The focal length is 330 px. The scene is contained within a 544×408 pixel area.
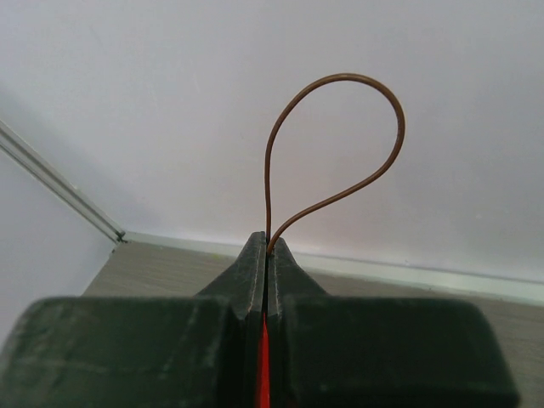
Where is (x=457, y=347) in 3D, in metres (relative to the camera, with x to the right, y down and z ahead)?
(0.018, 0.014, 0.032)

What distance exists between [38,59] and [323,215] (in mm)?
407

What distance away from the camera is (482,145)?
27.6cm

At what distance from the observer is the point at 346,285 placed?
1.538ft

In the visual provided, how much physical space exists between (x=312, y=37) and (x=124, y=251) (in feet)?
2.052

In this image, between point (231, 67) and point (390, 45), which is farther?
point (231, 67)

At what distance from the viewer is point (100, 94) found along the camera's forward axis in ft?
1.366

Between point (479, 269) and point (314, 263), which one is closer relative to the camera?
point (479, 269)

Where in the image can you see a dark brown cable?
[331, 154]

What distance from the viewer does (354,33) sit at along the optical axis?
24.6 centimetres

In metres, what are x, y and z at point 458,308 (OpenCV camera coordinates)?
(0.019, 0.011, 0.034)

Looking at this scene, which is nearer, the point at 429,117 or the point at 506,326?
the point at 429,117

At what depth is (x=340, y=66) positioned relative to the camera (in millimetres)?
270

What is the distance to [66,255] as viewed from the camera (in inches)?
27.90

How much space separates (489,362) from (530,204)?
349 millimetres

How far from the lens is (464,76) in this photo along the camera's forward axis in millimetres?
240

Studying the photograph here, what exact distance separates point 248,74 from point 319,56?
72 millimetres

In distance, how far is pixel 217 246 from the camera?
623mm
